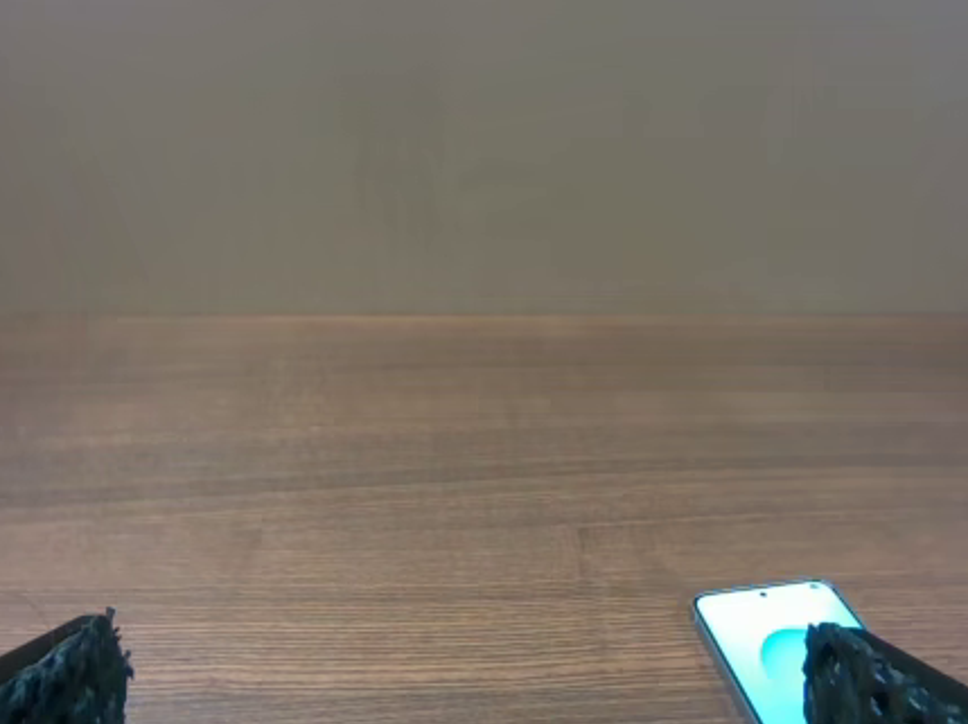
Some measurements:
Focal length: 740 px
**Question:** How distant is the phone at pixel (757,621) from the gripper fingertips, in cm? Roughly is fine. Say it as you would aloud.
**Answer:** Twenty-six centimetres

